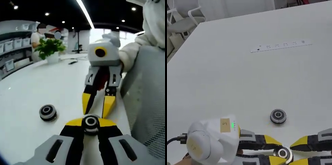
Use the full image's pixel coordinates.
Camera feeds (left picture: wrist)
1. What depth would a depth sensor at the camera report for the point at <138, 62>?
197 mm
2. Estimate the true distance between the wheel at <90, 123> and the point at <62, 105>.
99 mm
3. Can you tell how far the wheel at <90, 123> is from the camera?
115 mm
4. How far away from the viewer does the point at <84, 81> sit?
310 mm
5. Find the distance between the point at <62, 133> and the point at <64, 88>.
209 mm
6. is the point at <62, 105> more distant from the lens than the point at <64, 88>
No
7. What is the depth value of the point at <62, 133>?
63 mm
